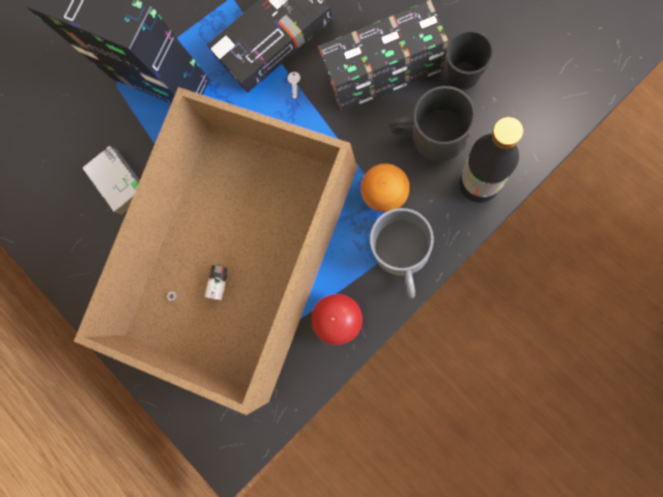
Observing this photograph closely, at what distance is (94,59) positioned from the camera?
0.843m

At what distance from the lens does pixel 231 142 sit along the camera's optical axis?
88.8 centimetres

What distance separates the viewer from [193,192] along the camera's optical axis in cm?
88.5

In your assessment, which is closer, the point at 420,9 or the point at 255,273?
the point at 420,9

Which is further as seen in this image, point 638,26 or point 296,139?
point 638,26

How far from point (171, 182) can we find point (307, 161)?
0.687 feet

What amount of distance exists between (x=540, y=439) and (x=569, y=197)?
0.713 m

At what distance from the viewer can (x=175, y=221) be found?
0.883 meters

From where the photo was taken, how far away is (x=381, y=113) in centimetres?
86.7

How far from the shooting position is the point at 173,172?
83.5 centimetres

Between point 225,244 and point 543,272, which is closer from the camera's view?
point 225,244

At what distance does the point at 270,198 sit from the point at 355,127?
173mm

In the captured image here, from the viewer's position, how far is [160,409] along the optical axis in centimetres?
85.0

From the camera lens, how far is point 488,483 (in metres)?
1.586

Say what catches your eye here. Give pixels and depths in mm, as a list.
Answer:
- bottle (491, 162): 666 mm
- mug (402, 243): 831 mm
- cup (468, 58): 846 mm
- box (113, 179): 881 mm

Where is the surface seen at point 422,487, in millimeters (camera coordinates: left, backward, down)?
(-263, -1607, 692)

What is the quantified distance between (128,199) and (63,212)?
0.130 m

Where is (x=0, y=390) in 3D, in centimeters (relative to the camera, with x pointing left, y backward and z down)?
(45.3, -75.9, 19.5)
